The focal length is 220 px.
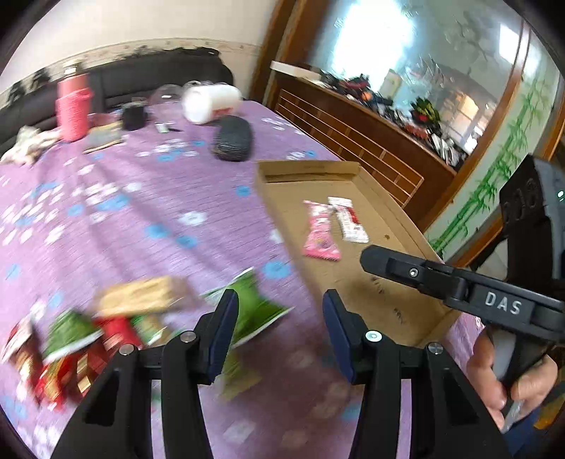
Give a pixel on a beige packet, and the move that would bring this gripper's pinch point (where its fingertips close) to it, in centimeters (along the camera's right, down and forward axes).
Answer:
(141, 293), offset (-11.4, 1.1, 1.7)

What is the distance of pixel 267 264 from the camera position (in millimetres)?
226

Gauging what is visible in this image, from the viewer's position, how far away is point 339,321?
0.276 ft

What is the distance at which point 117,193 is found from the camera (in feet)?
0.719

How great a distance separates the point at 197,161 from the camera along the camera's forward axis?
310 millimetres

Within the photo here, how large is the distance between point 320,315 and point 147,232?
0.653ft

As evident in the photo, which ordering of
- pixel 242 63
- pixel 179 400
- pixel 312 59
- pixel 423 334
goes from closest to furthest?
1. pixel 179 400
2. pixel 423 334
3. pixel 312 59
4. pixel 242 63

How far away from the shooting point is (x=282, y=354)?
6.58 inches

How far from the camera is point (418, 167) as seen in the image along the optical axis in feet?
2.410

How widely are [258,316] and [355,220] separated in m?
0.195

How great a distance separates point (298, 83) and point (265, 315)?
4.196 ft

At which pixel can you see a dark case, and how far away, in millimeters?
[232, 139], 325 millimeters

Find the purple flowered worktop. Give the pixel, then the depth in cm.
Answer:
(148, 212), 21.9 cm

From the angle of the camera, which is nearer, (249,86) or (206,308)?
(206,308)

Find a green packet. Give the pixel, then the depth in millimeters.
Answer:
(254, 307), 162 millimeters

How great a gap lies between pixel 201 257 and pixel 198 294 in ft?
0.131

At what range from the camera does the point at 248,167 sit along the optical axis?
1.091 ft

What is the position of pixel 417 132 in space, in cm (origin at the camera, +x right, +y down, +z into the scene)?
(57.5, -44.2, 69.9)

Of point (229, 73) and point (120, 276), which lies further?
point (229, 73)

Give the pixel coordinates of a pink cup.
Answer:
(72, 109)

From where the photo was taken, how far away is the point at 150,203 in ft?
0.750

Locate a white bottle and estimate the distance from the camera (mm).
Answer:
[212, 102], 359 mm

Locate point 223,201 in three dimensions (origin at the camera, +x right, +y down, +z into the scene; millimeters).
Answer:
(-73, -46, 267)
